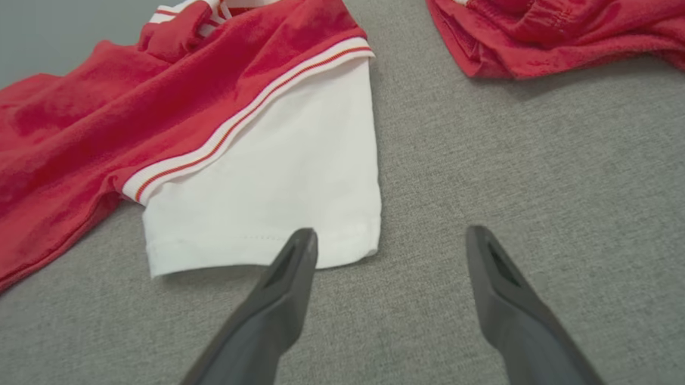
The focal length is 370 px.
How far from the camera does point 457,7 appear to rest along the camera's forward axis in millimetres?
236

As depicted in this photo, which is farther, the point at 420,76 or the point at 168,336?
the point at 420,76

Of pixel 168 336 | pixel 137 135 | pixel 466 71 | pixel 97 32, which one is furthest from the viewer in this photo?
pixel 97 32

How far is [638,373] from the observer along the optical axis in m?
0.111

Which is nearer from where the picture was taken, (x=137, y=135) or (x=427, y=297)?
(x=427, y=297)

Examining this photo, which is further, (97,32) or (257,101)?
(97,32)

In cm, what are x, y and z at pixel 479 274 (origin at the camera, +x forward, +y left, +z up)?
(8.8, -3.4, -2.0)

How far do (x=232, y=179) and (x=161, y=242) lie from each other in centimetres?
4.3

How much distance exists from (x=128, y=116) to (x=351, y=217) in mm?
162

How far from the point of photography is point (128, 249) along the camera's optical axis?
0.203 metres

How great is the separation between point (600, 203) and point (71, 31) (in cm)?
90.5

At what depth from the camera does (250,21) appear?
0.781 feet

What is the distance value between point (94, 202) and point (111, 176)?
16mm

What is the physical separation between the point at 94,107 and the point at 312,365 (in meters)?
0.235

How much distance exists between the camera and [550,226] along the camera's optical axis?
0.472ft

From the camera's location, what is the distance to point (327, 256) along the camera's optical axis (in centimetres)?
16.2

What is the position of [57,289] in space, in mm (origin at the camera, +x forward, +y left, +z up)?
(203, 149, -51)

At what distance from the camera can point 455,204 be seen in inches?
6.35

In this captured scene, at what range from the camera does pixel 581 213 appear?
142mm

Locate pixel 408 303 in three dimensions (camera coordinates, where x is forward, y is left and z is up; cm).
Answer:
(14.4, -2.6, -4.4)

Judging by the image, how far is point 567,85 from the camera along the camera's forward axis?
7.14 inches

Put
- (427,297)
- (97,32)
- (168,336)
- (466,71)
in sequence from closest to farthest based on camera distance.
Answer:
(427,297), (168,336), (466,71), (97,32)

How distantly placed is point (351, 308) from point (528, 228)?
0.260ft
